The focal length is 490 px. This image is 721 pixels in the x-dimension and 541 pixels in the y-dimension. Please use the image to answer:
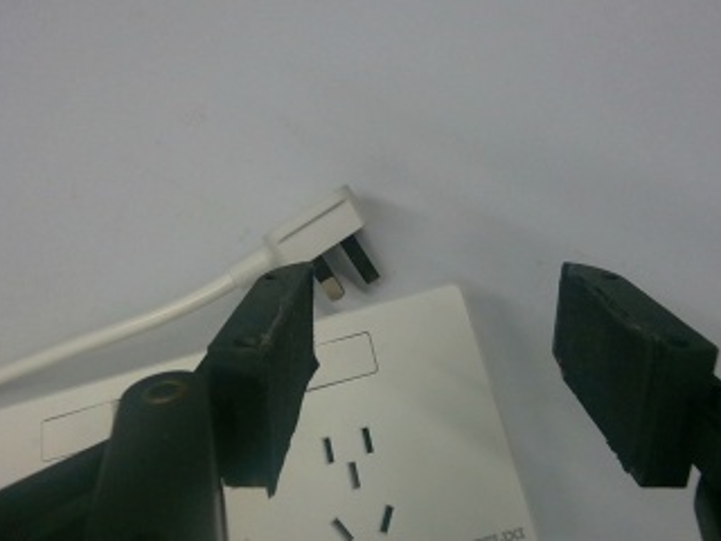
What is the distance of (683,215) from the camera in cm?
17.5

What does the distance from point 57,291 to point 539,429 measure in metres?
0.204

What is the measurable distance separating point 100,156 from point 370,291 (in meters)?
0.147

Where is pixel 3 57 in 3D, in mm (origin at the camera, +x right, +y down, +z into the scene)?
(-188, -113, 269)

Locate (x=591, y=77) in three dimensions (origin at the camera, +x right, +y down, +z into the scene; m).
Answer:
(0.097, -0.081, 0.199)

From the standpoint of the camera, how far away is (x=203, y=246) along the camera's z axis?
0.691ft

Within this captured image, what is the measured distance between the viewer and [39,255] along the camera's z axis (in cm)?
22.6

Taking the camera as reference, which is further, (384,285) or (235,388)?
(384,285)

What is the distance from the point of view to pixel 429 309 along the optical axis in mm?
160

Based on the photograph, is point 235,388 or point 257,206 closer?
point 235,388

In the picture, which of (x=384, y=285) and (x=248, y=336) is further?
(x=384, y=285)

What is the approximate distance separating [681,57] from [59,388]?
0.288 metres

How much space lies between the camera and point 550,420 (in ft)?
0.536

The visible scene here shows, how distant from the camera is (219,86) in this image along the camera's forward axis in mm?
235

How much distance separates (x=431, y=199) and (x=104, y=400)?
0.139m

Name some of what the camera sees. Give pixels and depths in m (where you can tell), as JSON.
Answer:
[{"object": "cord", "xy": [82, 339]}, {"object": "white plug", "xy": [321, 228], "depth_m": 0.166}]

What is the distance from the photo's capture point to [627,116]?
19.1cm

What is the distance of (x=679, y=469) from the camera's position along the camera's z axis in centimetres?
7.2
